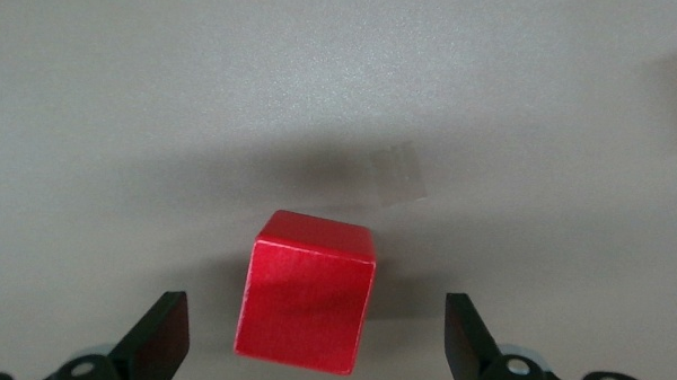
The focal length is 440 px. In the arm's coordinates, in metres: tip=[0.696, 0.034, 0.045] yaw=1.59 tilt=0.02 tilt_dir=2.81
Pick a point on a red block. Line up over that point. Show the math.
Red block: at (310, 276)
Spot straight below the gripper: (318, 295)
Offset right in the image: about -0.003 m
Offset up in the image: about 0.007 m
Image right, in the arm's axes = (cos(yaw), sin(yaw)) = (cos(1.59), sin(1.59)) = (-0.019, 1.000)
Image up, in the arm's axes = (-sin(yaw), cos(yaw)) = (-1.000, -0.019)
Move = offset right * image right + offset up * image up = -0.003 * (-0.019, 1.000) + 0.007 * (-1.000, -0.019) = (-0.007, -0.003) m
Goal = tip + move = (0.696, 0.034) + (-0.007, -0.003) = (0.689, 0.031) m
Length of the move = sqrt((-0.007)^2 + (-0.003)^2) = 0.008 m
Already lined up (within 0.02 m)? 0.008 < 0.02, so yes
